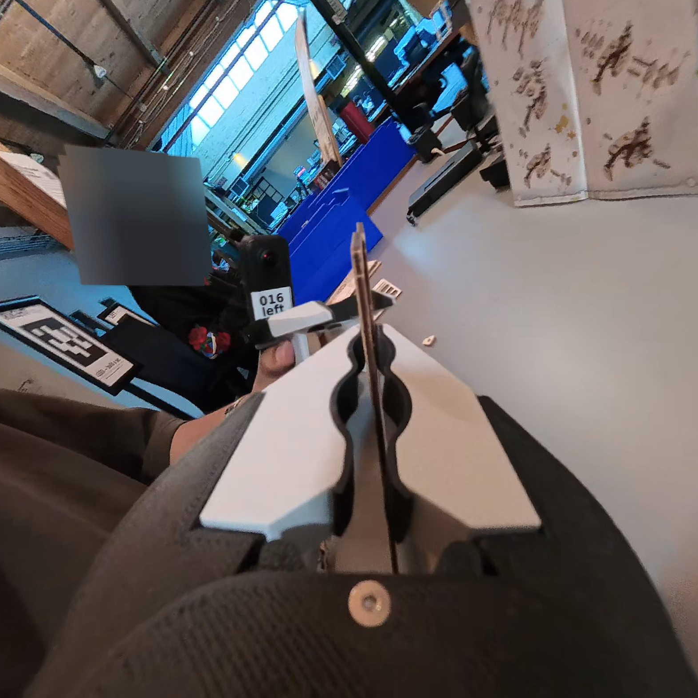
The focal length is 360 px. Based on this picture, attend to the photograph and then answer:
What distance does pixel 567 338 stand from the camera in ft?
0.671

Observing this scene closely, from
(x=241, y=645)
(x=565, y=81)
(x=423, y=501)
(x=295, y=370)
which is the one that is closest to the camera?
(x=241, y=645)

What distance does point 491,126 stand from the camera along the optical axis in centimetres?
58.8

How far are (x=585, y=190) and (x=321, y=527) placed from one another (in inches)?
12.47

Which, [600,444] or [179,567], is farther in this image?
[600,444]

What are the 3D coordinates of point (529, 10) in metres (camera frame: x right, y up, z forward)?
(0.125, 0.232, 0.244)

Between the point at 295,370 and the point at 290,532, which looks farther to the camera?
the point at 295,370

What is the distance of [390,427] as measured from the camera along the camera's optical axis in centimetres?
27.6

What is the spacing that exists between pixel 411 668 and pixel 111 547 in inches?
2.04

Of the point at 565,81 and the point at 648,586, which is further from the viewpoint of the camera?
the point at 565,81

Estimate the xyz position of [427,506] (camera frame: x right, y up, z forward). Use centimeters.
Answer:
(1.5, -3.0, 6.6)

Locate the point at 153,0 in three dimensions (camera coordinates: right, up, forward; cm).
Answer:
(-225.2, 403.1, 443.9)

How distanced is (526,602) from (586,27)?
0.308 m

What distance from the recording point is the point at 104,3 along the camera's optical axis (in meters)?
3.960

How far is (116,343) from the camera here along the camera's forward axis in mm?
1410

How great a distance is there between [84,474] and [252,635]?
0.403m

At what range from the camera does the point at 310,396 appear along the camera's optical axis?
9.4 centimetres

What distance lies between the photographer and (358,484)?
27.2 centimetres

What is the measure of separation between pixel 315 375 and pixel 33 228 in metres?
6.348

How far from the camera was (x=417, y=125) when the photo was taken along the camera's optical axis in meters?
1.694

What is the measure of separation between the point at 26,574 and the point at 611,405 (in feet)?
1.318

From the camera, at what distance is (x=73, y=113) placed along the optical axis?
435.2 centimetres

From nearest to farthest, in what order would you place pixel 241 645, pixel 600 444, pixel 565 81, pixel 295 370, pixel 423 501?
pixel 241 645, pixel 423 501, pixel 295 370, pixel 600 444, pixel 565 81
